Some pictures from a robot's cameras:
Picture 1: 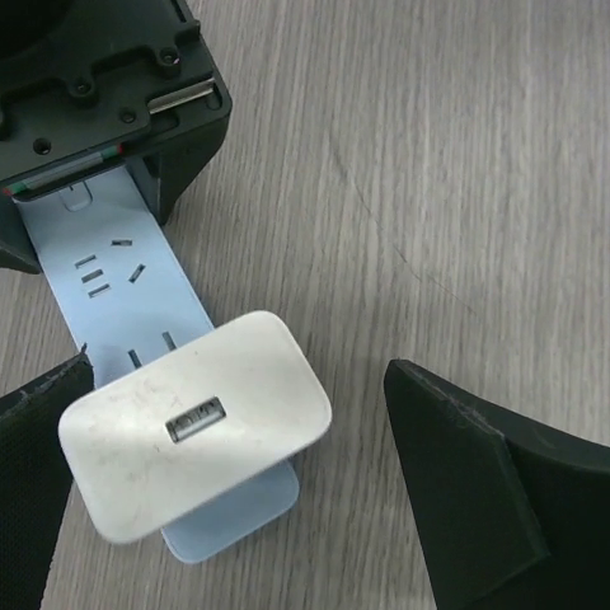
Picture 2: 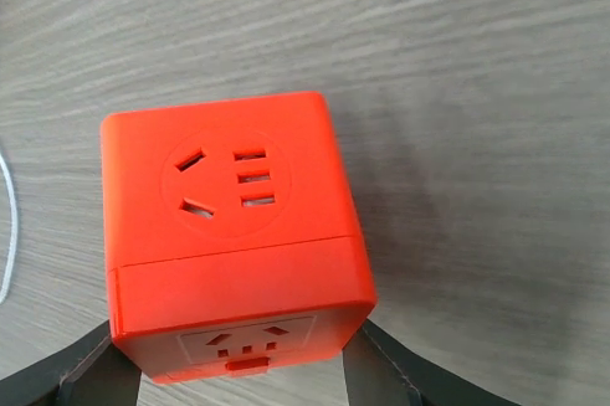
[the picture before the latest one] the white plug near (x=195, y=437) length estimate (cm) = 4.9
